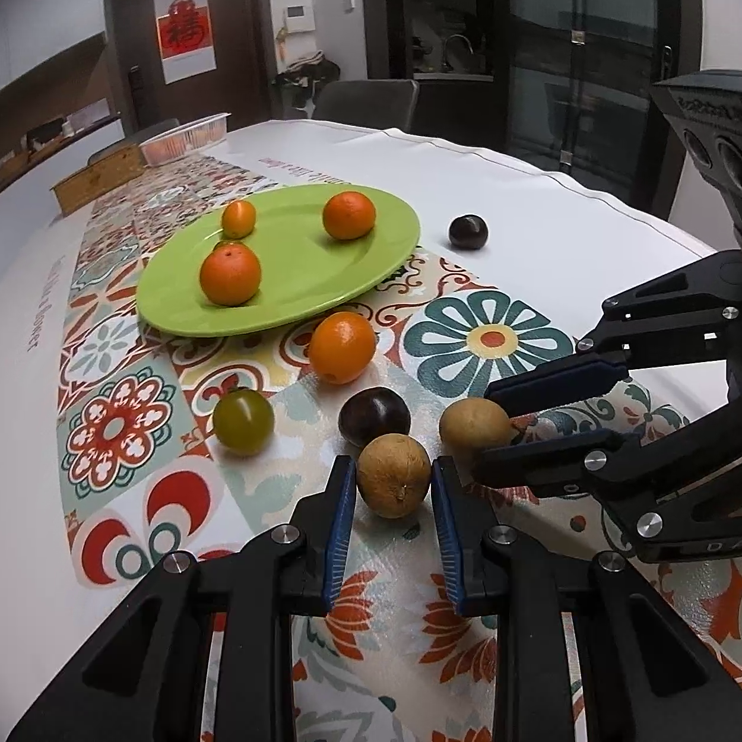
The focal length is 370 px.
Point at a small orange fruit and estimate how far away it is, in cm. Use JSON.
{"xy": [342, 346], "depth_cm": 16.0}
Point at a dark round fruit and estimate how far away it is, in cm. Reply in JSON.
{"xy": [372, 414], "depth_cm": 14.0}
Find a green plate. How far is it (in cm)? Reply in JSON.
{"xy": [313, 271], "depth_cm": 23.7}
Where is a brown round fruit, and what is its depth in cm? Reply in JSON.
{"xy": [392, 464], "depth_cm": 11.5}
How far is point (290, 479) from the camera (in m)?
0.143
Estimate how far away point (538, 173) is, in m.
0.403
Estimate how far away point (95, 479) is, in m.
0.138
